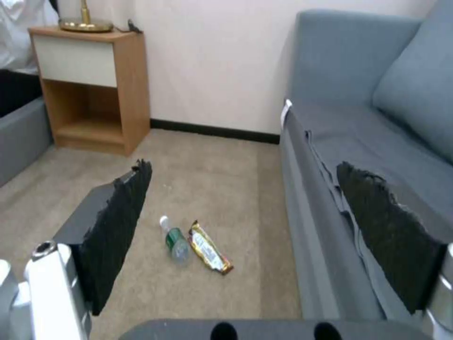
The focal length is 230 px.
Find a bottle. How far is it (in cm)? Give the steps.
Pixel: (177, 243)
Endpoints: (166, 242), (182, 235)
Size in pixels = sqrt((182 - 166)^2 + (242 - 235)^2) = 17 px
Real size: about 5.9 cm
Depth = focal length * real size / size in pixels = 230 * 5.9 / 17 = 79.8 cm
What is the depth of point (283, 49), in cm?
125.2
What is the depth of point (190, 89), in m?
1.383
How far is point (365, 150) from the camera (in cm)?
67.9
